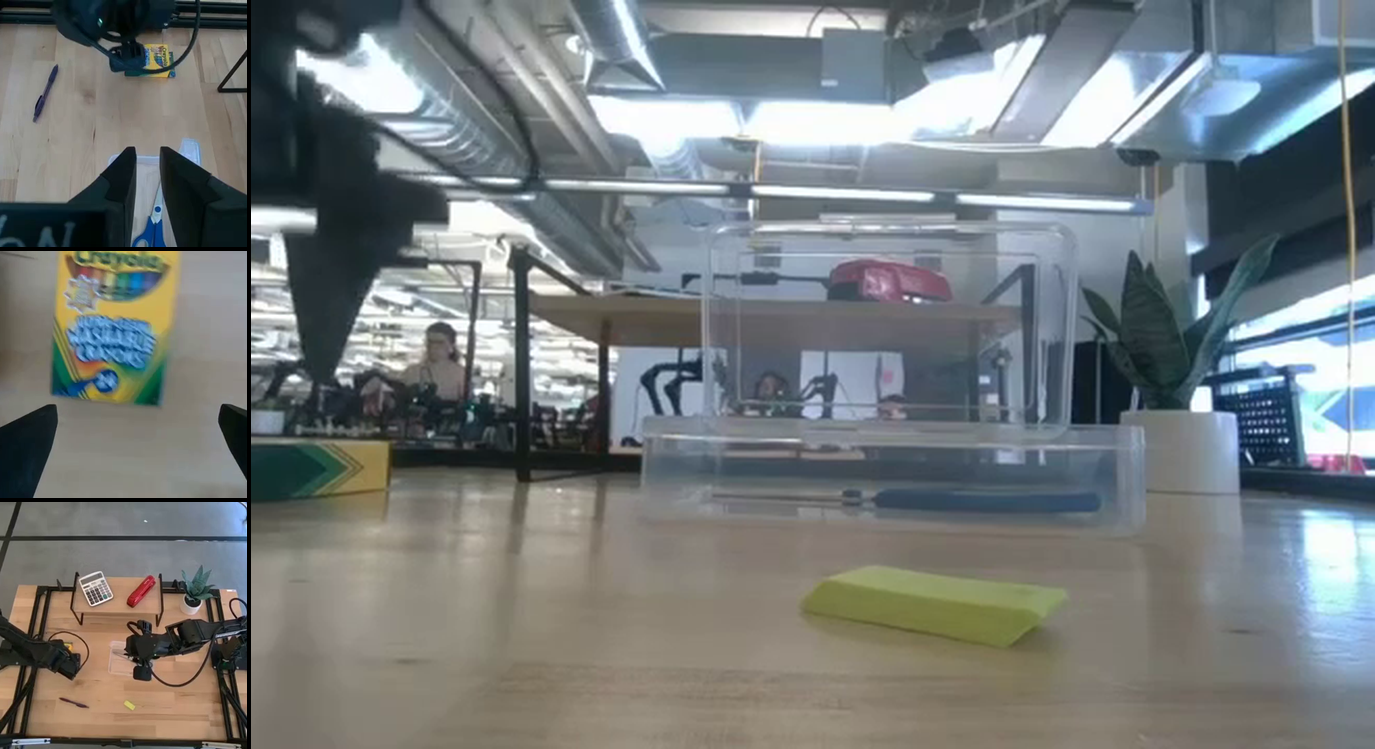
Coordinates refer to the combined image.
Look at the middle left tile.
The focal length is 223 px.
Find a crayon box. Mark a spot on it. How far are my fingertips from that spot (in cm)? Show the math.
Where the fingertips would meet: at (134, 416), depth ≈ 11.0 cm
Crayon box: at (114, 323), depth ≈ 13.8 cm
Forward = object depth - fingertip depth = 13.8 - 11.0 = 2.8 cm
Right of the fingertips ≈ -1.0 cm
Down from the fingertips ≈ -5.3 cm
Total distance = √(forward² + right² + down²) = √(2.8² + (-1.0)² + (-5.3)²) = 6.1 cm
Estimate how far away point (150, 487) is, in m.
0.180
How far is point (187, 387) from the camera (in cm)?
16.8
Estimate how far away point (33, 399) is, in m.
0.178
